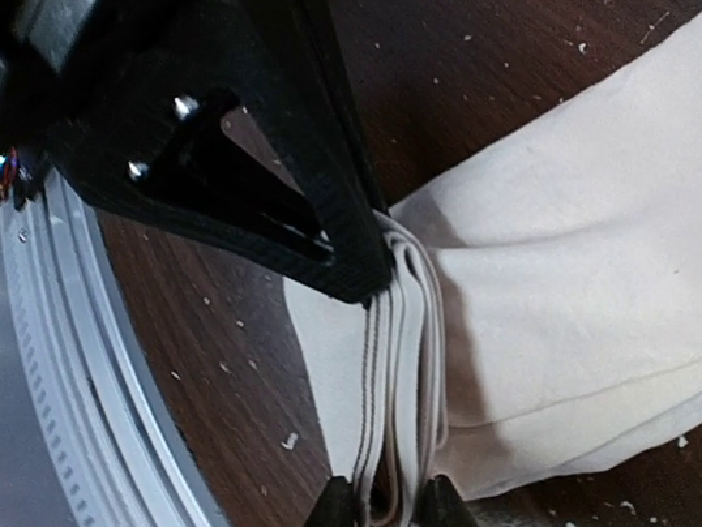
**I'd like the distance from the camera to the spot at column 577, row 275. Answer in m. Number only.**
0.106

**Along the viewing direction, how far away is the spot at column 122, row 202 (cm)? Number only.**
9.6

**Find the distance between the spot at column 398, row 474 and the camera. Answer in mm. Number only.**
98

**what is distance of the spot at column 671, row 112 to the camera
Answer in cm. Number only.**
10.1

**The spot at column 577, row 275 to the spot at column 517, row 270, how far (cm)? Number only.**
1.7

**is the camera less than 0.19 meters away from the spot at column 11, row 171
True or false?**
False

